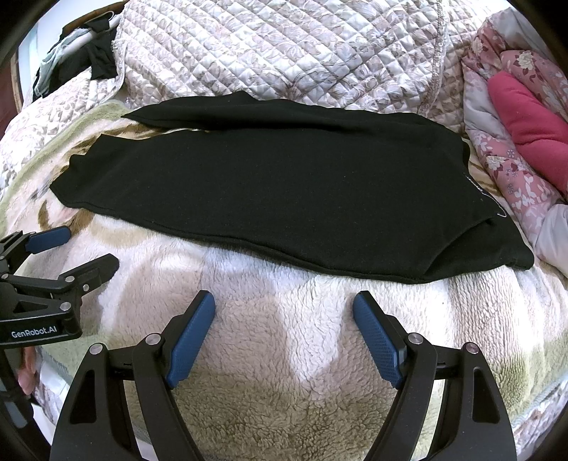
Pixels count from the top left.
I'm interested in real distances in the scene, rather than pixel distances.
### How far apart, point to point, are point <153, 305> and point <198, 233>? No need to be exact. Tell me briefly.
Close to 6cm.

### Check if point <279, 379> is closer to camera than point <198, 233>. Answer yes or no.
Yes

### Need to know the nearer one: point <273, 245> or point <112, 197>. Tell me briefly.
It looks like point <273, 245> is nearer.

### Can you tell how far point <188, 145> is from the camera? No need to be exact. Tell me briefly.
Roughly 23cm from the viewpoint.

### If you measured straight from point <316, 175> to point <112, 197> with a ruler, what would you get? No need to be exact. Tell me briefly.
About 20cm, straight-line.

### Looking at this photo, would you say point <153, 305> is nearer to the camera than point <316, 175>? Answer yes or no.
Yes

